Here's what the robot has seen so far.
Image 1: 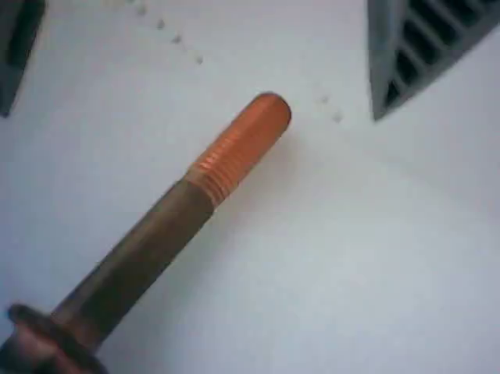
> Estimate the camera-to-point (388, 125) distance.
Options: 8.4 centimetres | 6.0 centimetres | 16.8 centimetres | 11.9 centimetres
16.8 centimetres
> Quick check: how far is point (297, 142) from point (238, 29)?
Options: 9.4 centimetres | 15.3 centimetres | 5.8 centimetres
5.8 centimetres
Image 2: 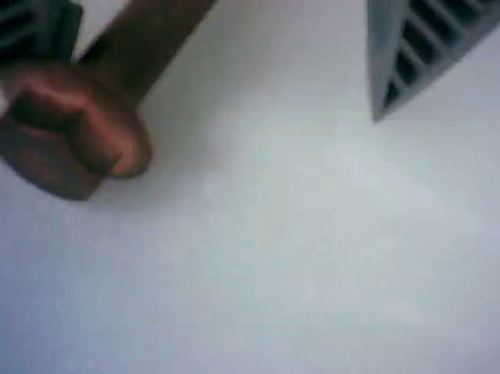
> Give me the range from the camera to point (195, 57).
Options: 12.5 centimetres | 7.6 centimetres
12.5 centimetres
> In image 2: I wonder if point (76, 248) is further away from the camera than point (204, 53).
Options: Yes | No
Yes
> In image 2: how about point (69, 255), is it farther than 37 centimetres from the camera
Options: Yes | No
No
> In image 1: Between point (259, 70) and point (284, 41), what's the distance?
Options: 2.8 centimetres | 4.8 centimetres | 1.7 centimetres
1.7 centimetres
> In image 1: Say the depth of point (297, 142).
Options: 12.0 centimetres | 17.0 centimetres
17.0 centimetres
